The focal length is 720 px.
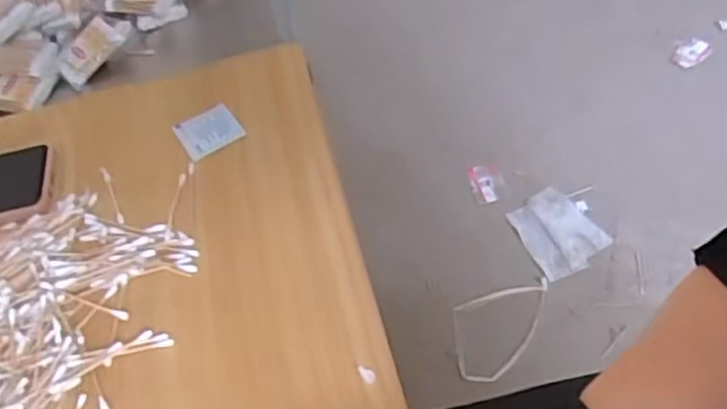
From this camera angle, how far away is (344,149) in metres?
1.518

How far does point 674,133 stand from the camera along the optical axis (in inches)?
50.83

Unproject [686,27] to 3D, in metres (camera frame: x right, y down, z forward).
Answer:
(0.635, -0.349, 1.409)

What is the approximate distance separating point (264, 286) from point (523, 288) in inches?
25.51

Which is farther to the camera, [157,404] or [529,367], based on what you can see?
[529,367]

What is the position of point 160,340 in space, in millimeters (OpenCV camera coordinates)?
(-137, 92, 484)

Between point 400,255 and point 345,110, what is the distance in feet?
1.591

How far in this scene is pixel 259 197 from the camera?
57.4cm

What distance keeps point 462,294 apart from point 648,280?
0.271 meters

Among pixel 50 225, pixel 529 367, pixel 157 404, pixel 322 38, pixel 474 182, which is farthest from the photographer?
pixel 322 38

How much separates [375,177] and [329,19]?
1.115 ft

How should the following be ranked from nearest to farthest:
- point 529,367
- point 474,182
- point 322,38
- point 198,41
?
point 198,41, point 529,367, point 474,182, point 322,38

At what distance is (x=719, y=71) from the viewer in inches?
53.50

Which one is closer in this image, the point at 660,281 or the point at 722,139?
the point at 660,281

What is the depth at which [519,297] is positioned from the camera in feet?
3.508

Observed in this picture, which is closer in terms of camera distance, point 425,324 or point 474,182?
point 425,324

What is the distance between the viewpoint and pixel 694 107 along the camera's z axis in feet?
4.343

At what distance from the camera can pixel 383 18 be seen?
152.6 centimetres

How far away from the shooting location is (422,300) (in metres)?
1.074

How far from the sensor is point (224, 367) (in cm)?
46.6

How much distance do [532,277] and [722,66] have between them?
628 millimetres

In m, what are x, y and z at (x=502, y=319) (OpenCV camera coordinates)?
(0.204, 0.169, 1.051)

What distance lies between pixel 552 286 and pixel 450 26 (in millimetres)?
688
